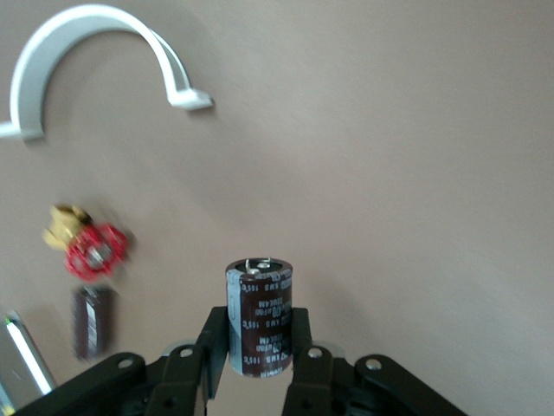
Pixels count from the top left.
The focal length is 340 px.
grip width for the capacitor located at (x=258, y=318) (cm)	2.7
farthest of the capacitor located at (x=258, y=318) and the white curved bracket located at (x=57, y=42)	white curved bracket
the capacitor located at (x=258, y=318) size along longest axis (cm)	5.2
